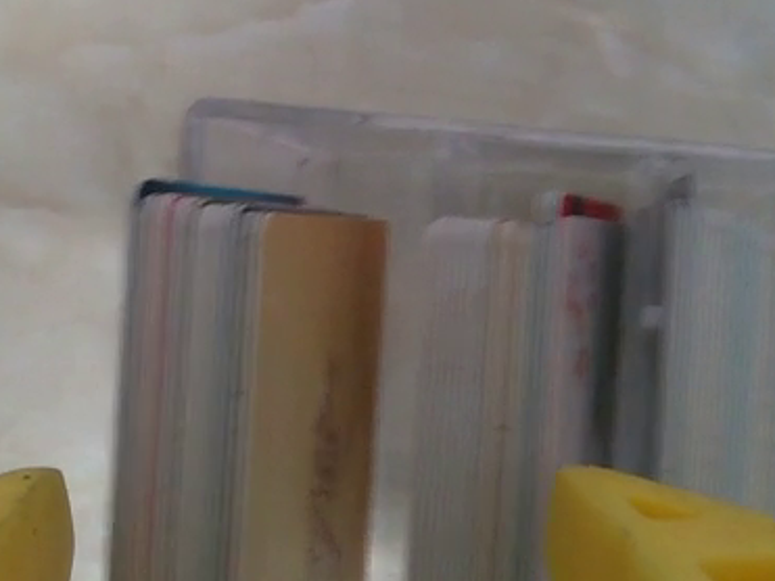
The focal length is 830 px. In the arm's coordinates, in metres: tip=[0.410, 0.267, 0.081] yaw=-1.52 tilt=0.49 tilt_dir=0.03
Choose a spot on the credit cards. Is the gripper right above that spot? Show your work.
Credit cards: pixel (243, 439)
Going straight down, the gripper lands at: (309, 485)
Error right in the image ≈ -0.009 m
Error up in the image ≈ 0.007 m
Image right, in the arm's axes = (cos(yaw), sin(yaw)) = (cos(-1.52), sin(-1.52)) = (0.051, -0.999)
Image up, in the arm's axes = (-sin(yaw), cos(yaw)) = (0.999, 0.051)
Move = error right × image right + error up × image up = -0.009 × (0.051, -0.999) + 0.007 × (0.999, 0.051) = (0.007, 0.009) m
Target = tip + move = (0.410, 0.267) + (0.007, 0.009) = (0.417, 0.276) m
Length of the move = √(0.007² + 0.009²) = 0.011 m
Lined up (within 0.02 m)? 0.011 < 0.02, so yes
